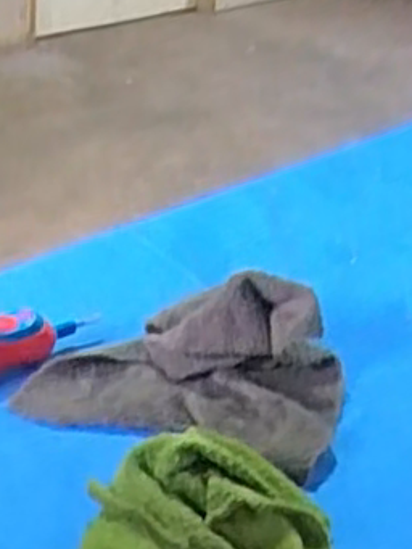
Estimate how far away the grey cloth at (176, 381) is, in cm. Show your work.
Opposite edges: (13, 394), (331, 470)
True span ≈ 16.5 cm
Apparent span = √((331 − 13)² + (470 − 394)²) = 327 px
Focal length ≈ 990 px
Distance = focal length × true span / apparent span = 990 × 16.5 / 327 = 50.0 cm
